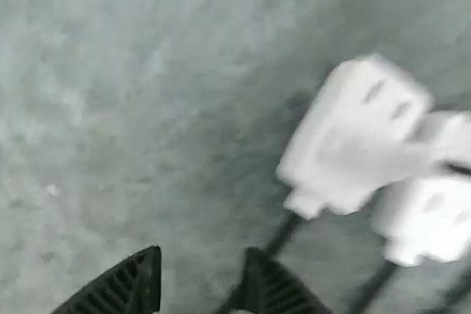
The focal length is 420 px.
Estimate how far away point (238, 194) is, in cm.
16.1
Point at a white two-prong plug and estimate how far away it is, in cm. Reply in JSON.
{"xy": [351, 147], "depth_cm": 14.6}
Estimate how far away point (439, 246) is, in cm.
15.6
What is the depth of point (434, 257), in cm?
16.7
